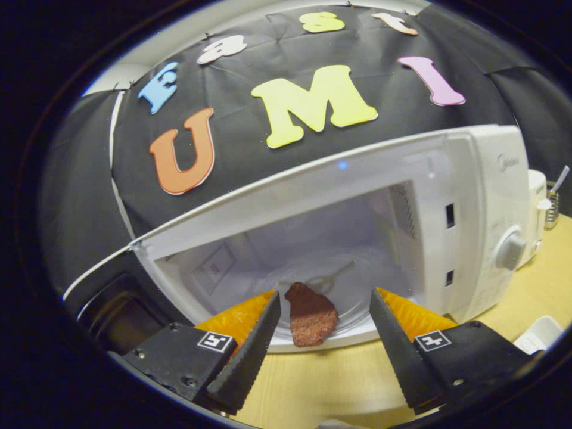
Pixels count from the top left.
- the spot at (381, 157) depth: 9.8 centimetres
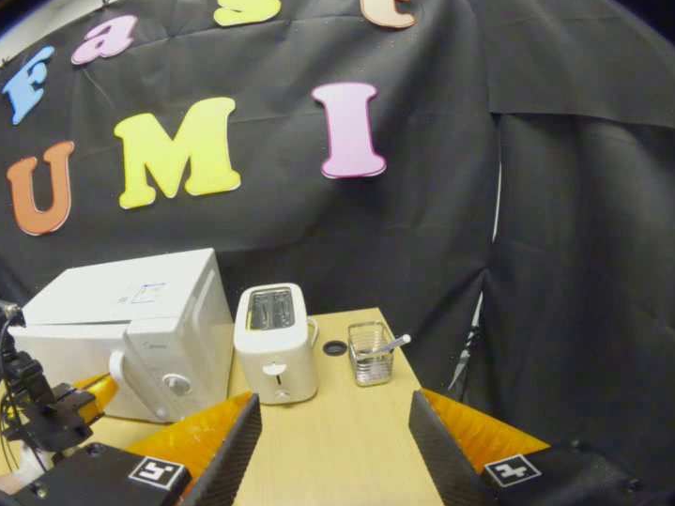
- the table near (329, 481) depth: 30.8 centimetres
